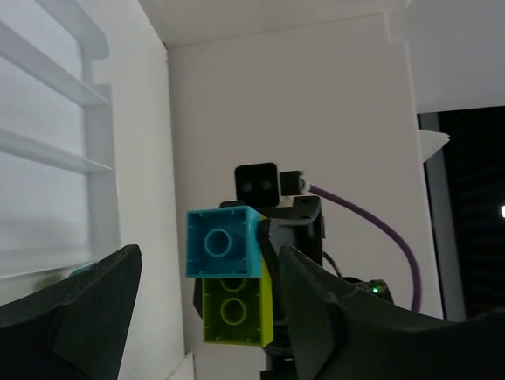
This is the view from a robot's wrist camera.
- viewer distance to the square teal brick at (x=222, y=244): 6.6 inches
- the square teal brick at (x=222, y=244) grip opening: 1.3 inches
